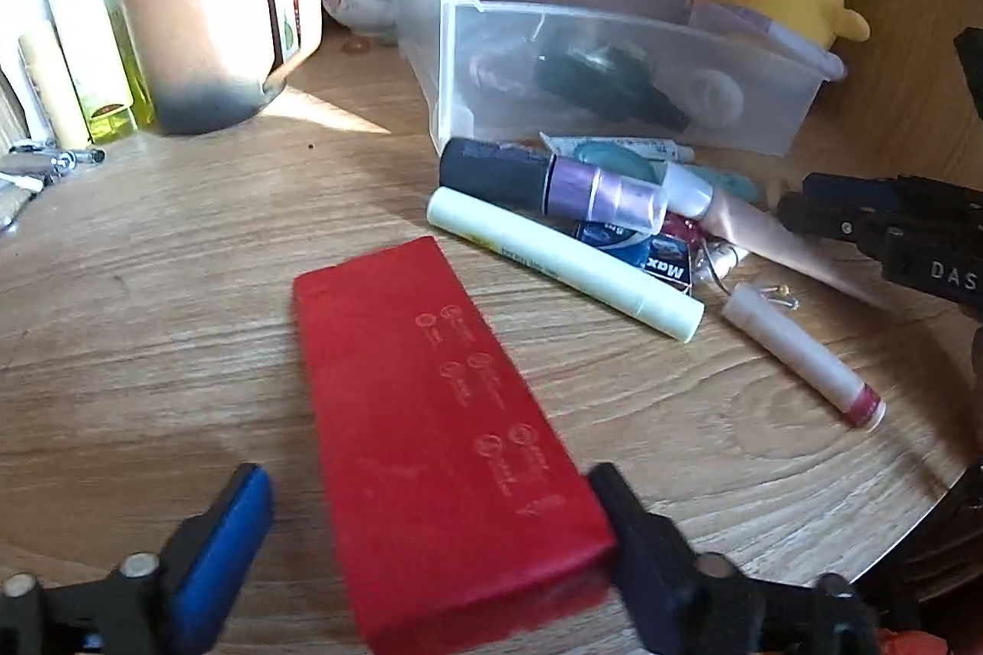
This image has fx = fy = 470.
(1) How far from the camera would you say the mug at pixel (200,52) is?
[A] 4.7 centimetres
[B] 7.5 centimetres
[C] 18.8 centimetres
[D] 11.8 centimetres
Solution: C
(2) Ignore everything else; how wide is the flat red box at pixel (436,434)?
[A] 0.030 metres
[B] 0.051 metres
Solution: B
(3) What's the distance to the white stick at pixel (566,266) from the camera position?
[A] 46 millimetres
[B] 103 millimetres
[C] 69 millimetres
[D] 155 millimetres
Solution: D
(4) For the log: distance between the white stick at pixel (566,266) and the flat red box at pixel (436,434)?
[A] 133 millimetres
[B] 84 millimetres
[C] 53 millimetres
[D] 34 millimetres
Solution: B
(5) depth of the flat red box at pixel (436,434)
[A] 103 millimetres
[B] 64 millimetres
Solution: A
